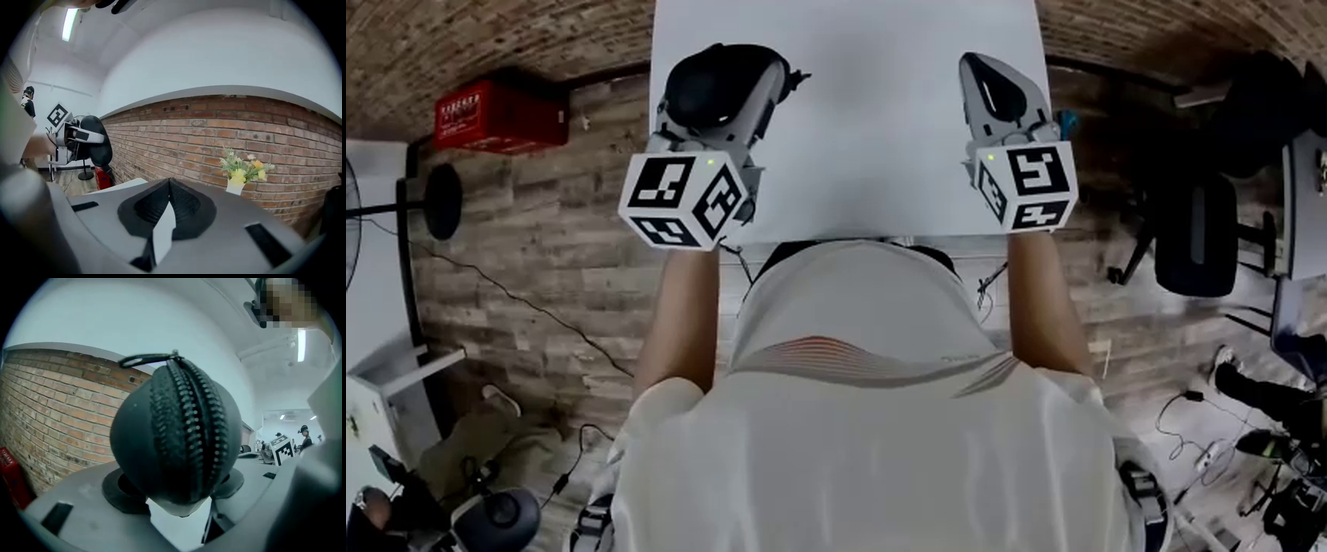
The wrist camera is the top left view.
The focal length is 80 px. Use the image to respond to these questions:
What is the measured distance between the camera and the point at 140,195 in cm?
6.3

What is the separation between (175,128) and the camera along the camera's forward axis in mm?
595

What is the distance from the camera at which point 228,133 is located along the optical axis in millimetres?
412

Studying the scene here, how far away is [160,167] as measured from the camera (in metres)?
0.64

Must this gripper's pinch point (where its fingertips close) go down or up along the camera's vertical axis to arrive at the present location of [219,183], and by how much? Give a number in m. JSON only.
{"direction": "down", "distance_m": 0.223}

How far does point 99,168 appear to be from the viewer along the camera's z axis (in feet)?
3.27

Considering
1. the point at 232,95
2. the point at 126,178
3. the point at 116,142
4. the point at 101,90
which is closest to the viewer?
the point at 232,95

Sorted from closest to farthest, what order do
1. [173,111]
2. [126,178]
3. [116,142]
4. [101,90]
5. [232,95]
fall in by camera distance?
1. [232,95]
2. [173,111]
3. [126,178]
4. [116,142]
5. [101,90]

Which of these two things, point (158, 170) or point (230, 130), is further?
point (158, 170)

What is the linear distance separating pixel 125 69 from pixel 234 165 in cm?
165.0

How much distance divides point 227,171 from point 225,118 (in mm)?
305

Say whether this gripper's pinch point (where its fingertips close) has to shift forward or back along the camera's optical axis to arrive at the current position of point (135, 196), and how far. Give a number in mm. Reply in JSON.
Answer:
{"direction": "back", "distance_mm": 46}

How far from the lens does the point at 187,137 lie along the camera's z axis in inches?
21.42

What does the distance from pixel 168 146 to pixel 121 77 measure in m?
1.29

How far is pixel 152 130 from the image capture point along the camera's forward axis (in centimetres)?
71.2

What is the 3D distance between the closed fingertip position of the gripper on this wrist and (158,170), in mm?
590

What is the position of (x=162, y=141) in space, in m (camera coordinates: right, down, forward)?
(-0.068, 0.029, 0.649)

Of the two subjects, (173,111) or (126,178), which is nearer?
(173,111)

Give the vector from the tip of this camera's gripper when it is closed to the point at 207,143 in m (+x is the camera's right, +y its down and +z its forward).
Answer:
(0.236, -0.018, 0.366)

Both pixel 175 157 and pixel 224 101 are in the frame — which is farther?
pixel 175 157

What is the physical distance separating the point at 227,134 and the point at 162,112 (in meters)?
0.51

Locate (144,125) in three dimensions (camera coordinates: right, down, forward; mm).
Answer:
(-257, -118, 772)

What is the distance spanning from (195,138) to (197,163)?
0.16 m

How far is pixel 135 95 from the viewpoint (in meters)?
0.67

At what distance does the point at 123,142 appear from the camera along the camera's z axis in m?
0.97

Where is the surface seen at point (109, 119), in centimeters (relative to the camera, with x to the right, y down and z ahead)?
(-117.7, -36.7, 133.0)

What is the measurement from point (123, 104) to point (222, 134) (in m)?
0.96
